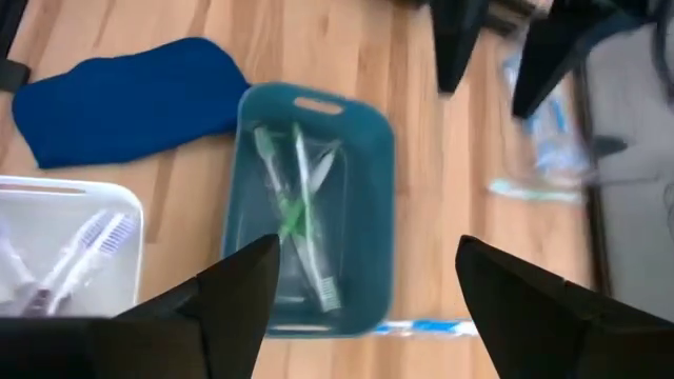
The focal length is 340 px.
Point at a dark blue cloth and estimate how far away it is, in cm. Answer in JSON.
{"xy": [126, 100], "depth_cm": 30.2}
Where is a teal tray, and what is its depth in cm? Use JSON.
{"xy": [369, 211], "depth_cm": 34.0}
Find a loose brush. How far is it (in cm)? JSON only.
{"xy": [421, 327], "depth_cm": 37.8}
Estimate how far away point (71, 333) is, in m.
0.035
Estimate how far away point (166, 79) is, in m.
0.320
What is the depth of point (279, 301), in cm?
31.7
